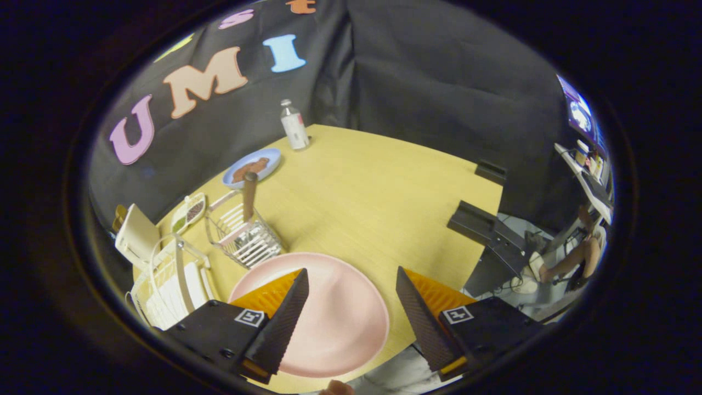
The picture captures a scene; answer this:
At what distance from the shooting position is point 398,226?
278 millimetres

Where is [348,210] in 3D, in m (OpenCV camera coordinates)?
(-0.011, 0.012, 0.323)

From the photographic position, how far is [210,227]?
33.9 centimetres

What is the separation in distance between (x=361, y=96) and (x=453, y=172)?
848 millimetres

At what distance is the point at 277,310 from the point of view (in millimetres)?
76

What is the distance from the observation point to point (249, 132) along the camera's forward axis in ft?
2.22

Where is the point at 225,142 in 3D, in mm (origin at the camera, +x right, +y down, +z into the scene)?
(-590, -323, 617)

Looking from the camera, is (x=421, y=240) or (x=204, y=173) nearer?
(x=421, y=240)

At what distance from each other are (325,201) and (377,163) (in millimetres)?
178

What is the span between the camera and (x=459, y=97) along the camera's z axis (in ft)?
1.97

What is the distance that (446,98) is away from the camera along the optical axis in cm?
64.2

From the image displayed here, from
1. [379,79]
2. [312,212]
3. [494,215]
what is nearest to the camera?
[494,215]

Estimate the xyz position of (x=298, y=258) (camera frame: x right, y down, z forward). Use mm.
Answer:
(-77, 84, 229)

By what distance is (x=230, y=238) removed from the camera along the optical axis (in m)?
0.17

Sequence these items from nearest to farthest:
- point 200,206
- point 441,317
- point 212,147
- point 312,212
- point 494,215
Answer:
point 441,317
point 494,215
point 312,212
point 200,206
point 212,147

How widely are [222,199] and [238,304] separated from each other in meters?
0.22

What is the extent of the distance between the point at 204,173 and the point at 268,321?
2.920 feet

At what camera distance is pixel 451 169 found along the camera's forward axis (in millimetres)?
367

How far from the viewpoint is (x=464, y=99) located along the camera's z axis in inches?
23.20

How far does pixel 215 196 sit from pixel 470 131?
1126mm

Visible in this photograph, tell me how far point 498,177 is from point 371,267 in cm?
33.5

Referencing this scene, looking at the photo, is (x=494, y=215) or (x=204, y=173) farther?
(x=204, y=173)

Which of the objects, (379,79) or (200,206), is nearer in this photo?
(200,206)
